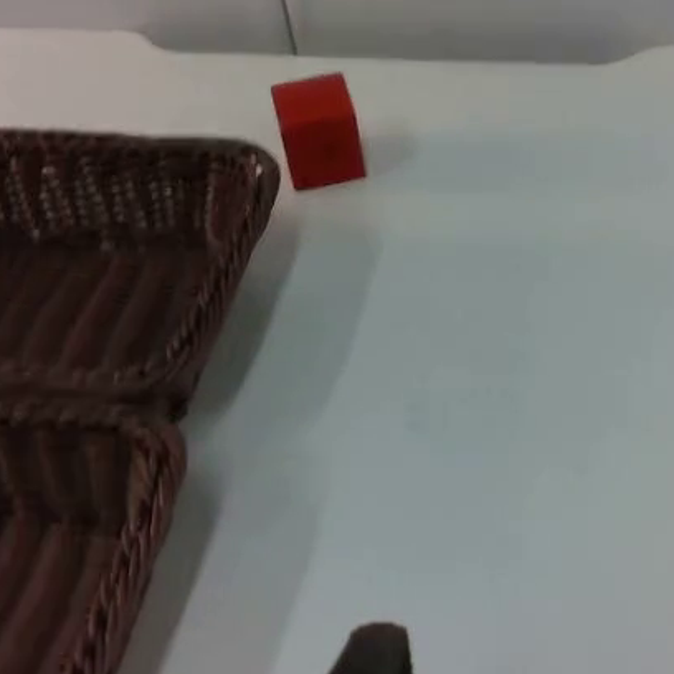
Am I right that the red cube is wider than 60 millimeters?
Answer: no
